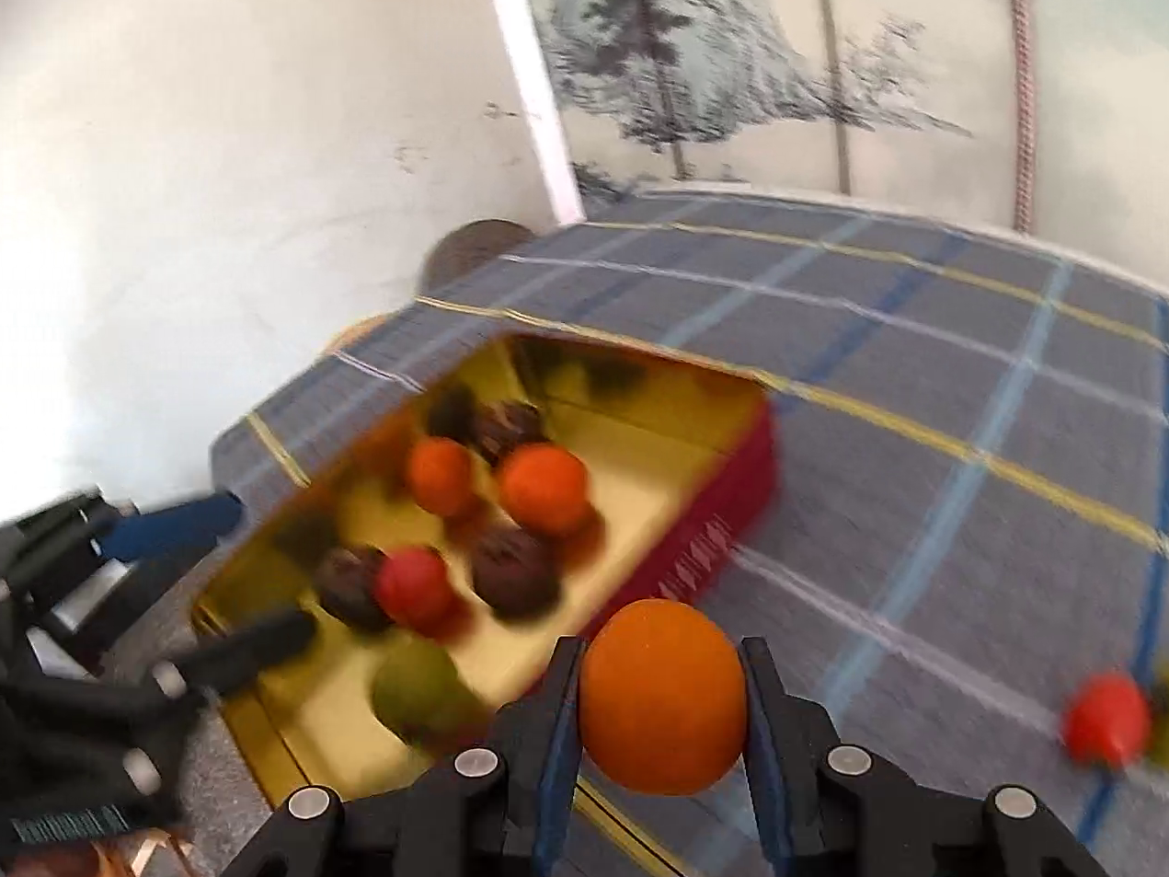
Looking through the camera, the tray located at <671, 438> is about 278 millimetres away.
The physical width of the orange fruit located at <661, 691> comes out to 31 millimetres.
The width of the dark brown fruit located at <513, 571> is 35 millimetres.
